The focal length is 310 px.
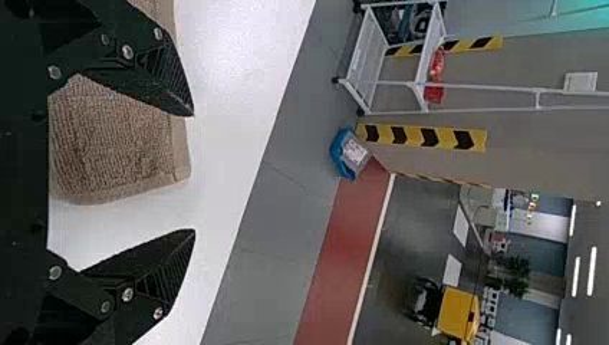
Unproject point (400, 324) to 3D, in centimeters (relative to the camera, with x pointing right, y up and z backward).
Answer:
(110.7, -186.5, -378.1)

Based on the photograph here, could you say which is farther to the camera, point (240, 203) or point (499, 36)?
point (499, 36)

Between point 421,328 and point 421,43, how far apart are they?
4426 millimetres

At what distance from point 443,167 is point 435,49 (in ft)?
2.666

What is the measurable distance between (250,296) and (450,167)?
1552mm

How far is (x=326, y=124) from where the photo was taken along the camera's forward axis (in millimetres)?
1850

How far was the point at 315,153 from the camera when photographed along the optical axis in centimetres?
179.6

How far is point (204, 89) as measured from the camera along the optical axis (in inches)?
10.09

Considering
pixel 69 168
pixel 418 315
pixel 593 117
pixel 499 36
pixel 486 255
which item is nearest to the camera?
pixel 69 168

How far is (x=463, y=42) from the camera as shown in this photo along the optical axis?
1951 millimetres

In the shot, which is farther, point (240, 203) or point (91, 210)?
point (240, 203)

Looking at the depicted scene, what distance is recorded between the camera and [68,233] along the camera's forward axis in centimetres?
18.9

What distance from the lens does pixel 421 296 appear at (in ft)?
14.228

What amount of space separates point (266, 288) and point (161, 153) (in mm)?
1519

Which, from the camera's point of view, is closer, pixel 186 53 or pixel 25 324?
pixel 25 324

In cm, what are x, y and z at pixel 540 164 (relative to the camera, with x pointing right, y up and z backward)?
(128.4, 3.6, -171.3)

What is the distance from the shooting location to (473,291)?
10.008 metres

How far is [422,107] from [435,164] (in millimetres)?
549

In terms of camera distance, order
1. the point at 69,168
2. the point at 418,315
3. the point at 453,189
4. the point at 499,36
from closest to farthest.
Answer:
the point at 69,168
the point at 499,36
the point at 418,315
the point at 453,189

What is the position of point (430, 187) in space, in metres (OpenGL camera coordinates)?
(1.592, -0.216, -4.097)

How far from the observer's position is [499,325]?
1235.0 centimetres

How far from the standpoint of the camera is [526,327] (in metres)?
11.918

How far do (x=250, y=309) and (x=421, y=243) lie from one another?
124.08 inches
